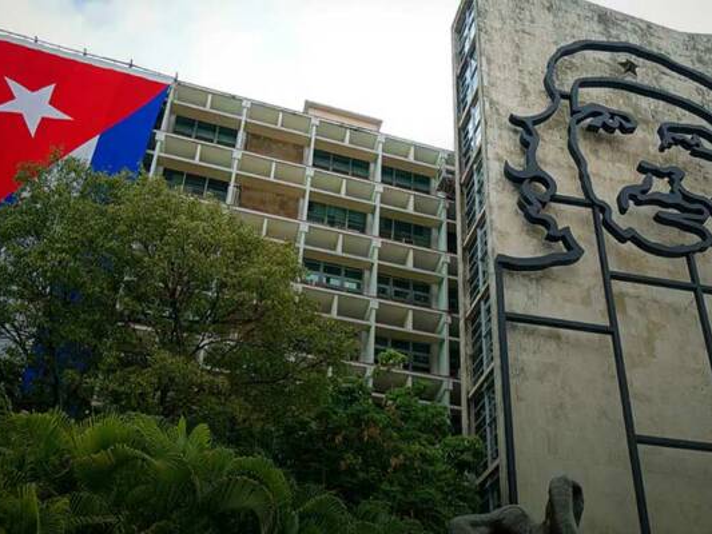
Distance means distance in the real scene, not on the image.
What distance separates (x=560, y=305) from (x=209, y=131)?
2318cm

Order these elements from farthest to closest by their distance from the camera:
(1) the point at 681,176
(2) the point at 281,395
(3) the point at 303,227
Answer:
1. (3) the point at 303,227
2. (1) the point at 681,176
3. (2) the point at 281,395

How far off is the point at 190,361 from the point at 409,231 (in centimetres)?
2361

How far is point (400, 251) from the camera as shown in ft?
124

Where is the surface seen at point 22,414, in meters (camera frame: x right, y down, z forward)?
(-4.73, 2.09, 11.99)

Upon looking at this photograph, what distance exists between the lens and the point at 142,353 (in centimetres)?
1789

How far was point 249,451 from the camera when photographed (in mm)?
16788

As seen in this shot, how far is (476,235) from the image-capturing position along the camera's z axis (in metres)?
28.7

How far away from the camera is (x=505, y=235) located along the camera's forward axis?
2301cm

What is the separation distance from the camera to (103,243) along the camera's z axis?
1850 centimetres

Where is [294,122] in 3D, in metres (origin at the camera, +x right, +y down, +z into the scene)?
(-3.00, -7.08, 41.12)

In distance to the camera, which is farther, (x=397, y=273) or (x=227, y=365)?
(x=397, y=273)

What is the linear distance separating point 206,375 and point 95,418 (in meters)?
3.70

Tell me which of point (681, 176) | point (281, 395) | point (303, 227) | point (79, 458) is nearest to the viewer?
point (79, 458)

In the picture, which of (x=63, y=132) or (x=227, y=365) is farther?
(x=63, y=132)

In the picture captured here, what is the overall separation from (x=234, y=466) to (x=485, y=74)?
1920 centimetres

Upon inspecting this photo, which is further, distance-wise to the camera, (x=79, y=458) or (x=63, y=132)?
(x=63, y=132)

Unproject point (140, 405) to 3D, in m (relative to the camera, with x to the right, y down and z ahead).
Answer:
(-4.24, 2.72, 16.64)

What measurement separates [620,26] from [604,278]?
1330 cm

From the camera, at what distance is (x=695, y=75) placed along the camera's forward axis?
30112mm

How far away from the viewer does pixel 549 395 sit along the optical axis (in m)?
20.2

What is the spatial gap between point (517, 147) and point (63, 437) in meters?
17.6

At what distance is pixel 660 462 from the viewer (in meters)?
19.8
